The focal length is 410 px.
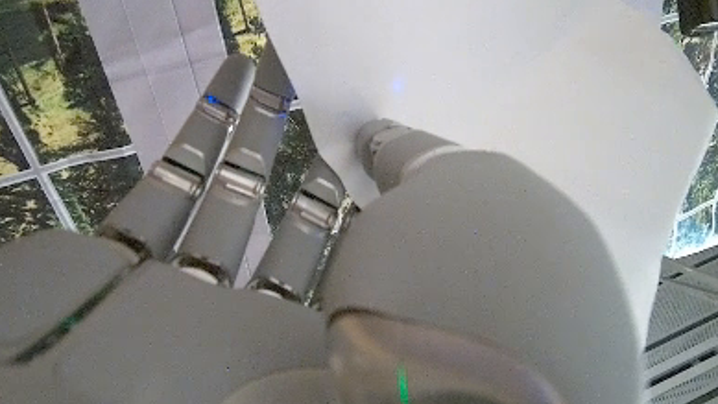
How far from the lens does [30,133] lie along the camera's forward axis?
1.632 feet

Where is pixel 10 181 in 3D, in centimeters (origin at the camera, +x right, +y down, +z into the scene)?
(-46.6, -2.5, 51.2)

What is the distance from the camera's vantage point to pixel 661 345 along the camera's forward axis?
1.626m

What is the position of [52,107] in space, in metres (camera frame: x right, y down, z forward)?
(-0.394, -0.112, 0.495)

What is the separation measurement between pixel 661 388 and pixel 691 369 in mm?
138

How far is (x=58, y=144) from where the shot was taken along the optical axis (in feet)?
1.691

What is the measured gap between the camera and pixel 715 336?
162.1 cm

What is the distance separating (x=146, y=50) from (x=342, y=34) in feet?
1.541

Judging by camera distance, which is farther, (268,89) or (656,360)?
(656,360)

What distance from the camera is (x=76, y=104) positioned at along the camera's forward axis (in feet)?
1.651

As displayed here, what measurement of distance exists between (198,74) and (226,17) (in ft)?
0.260

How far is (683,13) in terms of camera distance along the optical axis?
0.269 m

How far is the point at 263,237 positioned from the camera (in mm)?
672

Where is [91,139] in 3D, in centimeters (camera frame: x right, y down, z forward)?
(-36.3, -7.9, 52.7)

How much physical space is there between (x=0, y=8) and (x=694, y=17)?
0.646m

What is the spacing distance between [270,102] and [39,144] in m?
0.544

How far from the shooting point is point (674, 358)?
1579 millimetres

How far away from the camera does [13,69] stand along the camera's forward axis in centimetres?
46.2

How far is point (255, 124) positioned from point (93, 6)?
48.4 cm
